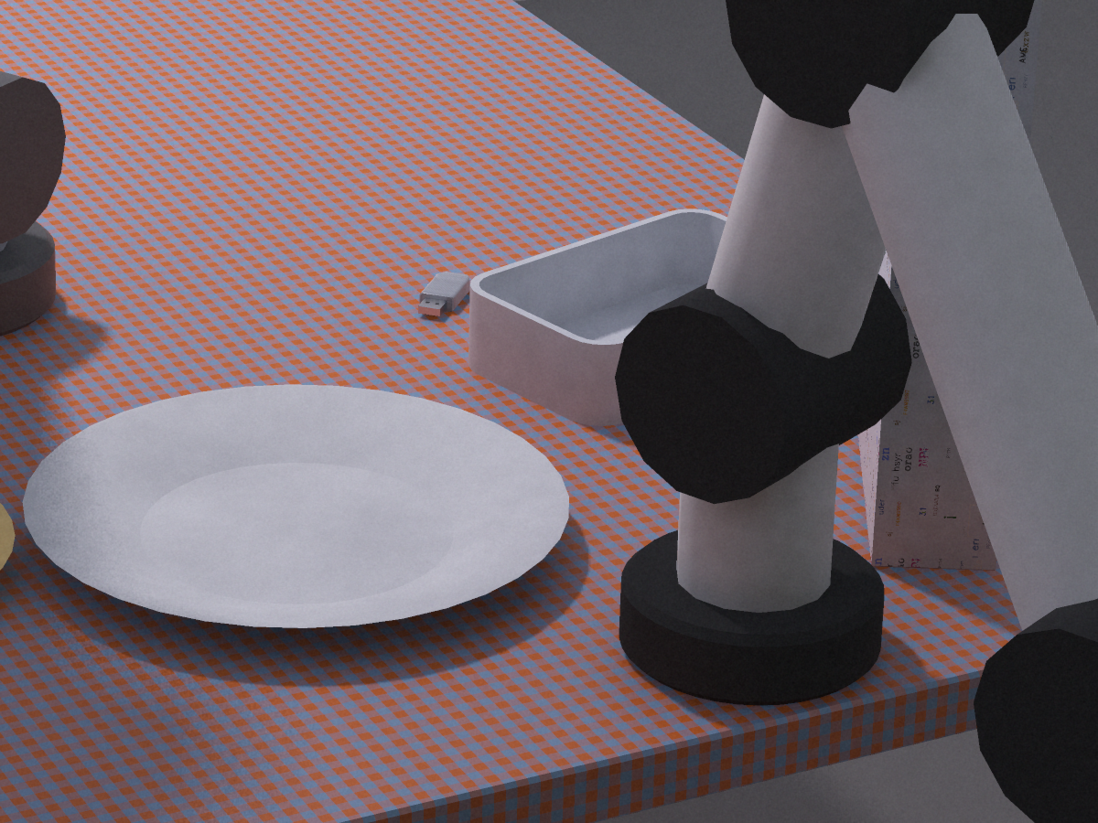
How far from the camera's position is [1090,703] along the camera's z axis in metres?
1.60

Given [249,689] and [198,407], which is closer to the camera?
[249,689]

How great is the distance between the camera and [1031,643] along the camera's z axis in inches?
63.26

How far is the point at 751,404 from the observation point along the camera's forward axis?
179.6cm

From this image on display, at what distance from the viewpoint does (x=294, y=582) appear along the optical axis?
1942mm

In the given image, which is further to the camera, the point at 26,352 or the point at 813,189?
the point at 26,352

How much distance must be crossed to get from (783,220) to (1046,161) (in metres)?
2.41

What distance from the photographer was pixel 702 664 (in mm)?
1850

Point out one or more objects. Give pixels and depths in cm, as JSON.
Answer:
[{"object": "plate", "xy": [296, 506], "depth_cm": 201.1}]

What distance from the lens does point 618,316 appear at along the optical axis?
222.3 cm

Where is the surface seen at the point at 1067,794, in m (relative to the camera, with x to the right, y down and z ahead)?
(0.197, 0.145, 1.620)

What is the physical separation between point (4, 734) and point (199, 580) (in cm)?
15.6

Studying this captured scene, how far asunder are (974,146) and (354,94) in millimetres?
878

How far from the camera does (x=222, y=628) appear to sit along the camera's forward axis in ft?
6.26

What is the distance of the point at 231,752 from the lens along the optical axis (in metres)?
1.81

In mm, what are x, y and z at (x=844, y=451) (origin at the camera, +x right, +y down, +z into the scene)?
(144, 19, 2091)

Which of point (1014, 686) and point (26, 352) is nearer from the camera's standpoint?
point (1014, 686)

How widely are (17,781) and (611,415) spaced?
440mm
